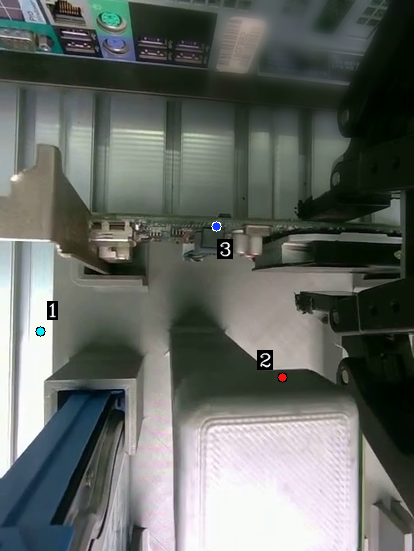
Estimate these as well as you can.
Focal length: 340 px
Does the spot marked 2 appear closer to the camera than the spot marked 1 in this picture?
yes

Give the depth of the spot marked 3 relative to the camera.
11.6 centimetres

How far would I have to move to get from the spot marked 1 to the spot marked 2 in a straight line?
16.0 centimetres

